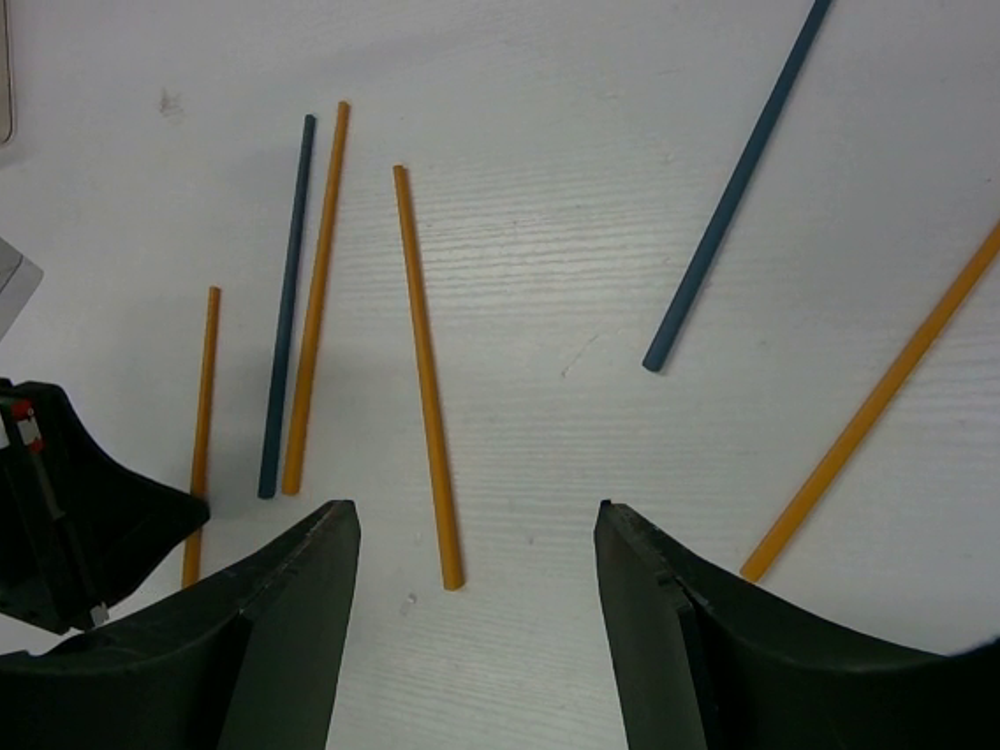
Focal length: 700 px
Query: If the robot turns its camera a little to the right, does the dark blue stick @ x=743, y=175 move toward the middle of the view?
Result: yes
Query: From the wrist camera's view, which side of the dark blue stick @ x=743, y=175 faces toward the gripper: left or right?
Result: left
